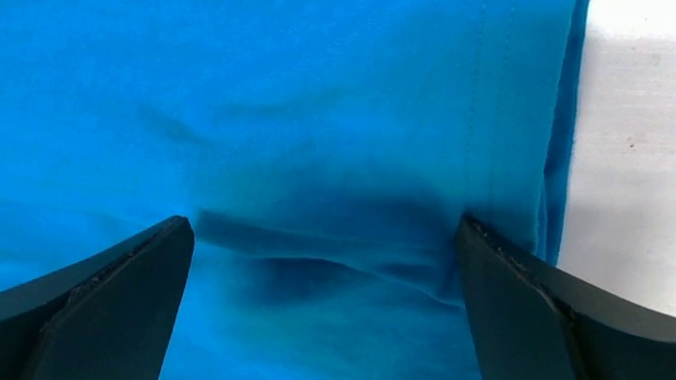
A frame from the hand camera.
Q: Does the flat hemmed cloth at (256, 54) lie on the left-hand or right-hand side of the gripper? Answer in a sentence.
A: To center on the flat hemmed cloth, the arm must translate left.
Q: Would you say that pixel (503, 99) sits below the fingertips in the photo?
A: No.
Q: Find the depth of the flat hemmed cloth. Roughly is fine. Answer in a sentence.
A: In camera coordinates, the flat hemmed cloth has a depth of 0.15 metres.
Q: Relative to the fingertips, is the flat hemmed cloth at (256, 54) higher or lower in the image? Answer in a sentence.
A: The flat hemmed cloth at (256, 54) is higher in the image.
